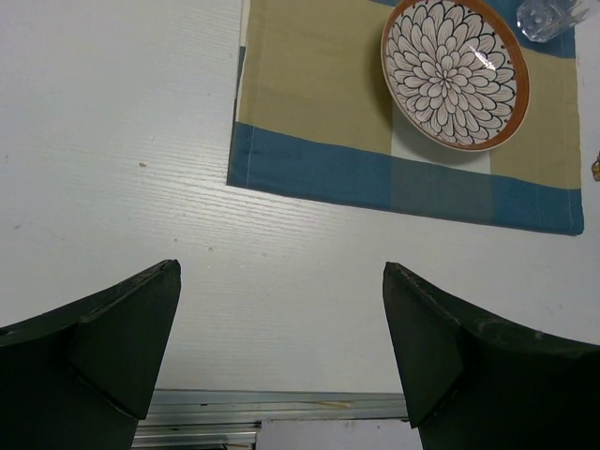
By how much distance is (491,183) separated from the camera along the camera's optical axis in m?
0.456

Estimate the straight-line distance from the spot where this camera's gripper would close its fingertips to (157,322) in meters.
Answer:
0.050

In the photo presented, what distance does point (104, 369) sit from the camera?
3.64 inches

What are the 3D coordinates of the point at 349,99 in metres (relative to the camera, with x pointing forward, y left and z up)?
(0.421, -0.065, 0.148)

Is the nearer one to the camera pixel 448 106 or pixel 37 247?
pixel 37 247

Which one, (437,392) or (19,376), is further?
(437,392)

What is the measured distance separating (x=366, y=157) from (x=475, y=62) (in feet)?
0.688

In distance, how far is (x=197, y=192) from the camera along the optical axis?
1.205 feet

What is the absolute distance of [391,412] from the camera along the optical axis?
389mm

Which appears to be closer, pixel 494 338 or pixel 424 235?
pixel 494 338

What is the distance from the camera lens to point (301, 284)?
38.2 centimetres

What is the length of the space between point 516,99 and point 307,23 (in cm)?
27.5

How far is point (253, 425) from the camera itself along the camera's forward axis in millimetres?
353

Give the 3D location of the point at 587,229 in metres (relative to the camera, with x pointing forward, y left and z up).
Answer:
(0.493, -0.399, -0.001)

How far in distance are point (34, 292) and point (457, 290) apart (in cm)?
43.5

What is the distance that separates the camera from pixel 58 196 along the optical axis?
335 millimetres

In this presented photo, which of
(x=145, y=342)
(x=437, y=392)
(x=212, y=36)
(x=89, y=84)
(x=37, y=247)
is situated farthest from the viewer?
(x=212, y=36)

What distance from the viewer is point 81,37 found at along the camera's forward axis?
1.175 ft

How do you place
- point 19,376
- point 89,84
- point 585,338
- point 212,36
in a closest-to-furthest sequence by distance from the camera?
1. point 19,376
2. point 89,84
3. point 212,36
4. point 585,338

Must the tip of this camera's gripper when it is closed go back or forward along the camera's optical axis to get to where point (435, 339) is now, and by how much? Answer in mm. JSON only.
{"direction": "back", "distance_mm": 57}

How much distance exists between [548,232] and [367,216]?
257 millimetres

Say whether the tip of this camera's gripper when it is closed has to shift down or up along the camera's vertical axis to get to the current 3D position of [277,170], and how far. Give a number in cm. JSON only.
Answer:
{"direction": "up", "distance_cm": 7.8}

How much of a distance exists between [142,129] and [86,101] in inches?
2.26

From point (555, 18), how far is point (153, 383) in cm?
62.5

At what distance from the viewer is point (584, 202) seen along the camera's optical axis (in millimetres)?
499

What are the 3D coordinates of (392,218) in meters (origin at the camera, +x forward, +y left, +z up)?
(0.419, -0.113, 0.011)

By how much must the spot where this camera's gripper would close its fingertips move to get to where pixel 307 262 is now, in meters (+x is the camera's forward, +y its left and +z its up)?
(0.238, -0.021, -0.018)
